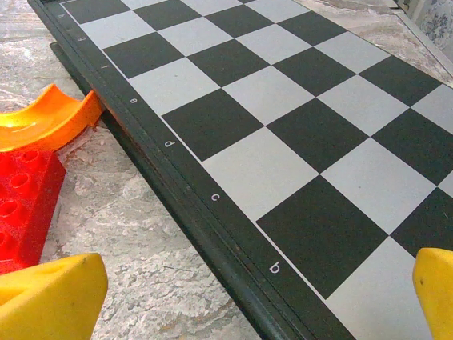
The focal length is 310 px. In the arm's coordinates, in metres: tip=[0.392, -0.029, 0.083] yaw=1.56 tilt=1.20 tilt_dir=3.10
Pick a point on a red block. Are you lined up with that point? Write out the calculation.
Red block: at (19, 200)
Where the gripper would land if it went straight down: (256, 298)
Gap right in the picture: about -0.116 m
Gap up in the picture: about 0.049 m
Picture right, in the arm's axes = (cos(yaw), sin(yaw)) = (cos(1.56), sin(1.56)) = (0.011, 1.000)
Picture up, in the arm's axes = (-sin(yaw), cos(yaw)) = (-1.000, 0.011)
Move = gap right * picture right + gap up * picture up = -0.116 * (0.011, 1.000) + 0.049 * (-1.000, 0.011) = (-0.050, -0.115) m
Goal = tip + move = (0.392, -0.029) + (-0.050, -0.115) = (0.342, -0.144) m
Distance to move = sqrt((-0.050)^2 + (-0.115)^2) = 0.125 m
Lined up (within 0.02 m)? 0.125 >= 0.02, so no
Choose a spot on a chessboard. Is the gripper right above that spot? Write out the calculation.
Chessboard: at (280, 117)
Where the gripper would land if it went straight down: (256, 298)
Gap right in the picture: about 0.014 m
Gap up in the picture: about 0.092 m
Picture right, in the arm's axes = (cos(yaw), sin(yaw)) = (cos(1.56), sin(1.56)) = (0.011, 1.000)
Picture up, in the arm's axes = (-sin(yaw), cos(yaw)) = (-1.000, 0.011)
Move = gap right * picture right + gap up * picture up = 0.014 * (0.011, 1.000) + 0.092 * (-1.000, 0.011) = (-0.092, 0.015) m
Goal = tip + move = (0.392, -0.029) + (-0.092, 0.015) = (0.300, -0.014) m
Distance to move = sqrt((-0.092)^2 + 0.015^2) = 0.093 m
Lined up (within 0.02 m)? 0.093 >= 0.02, so no
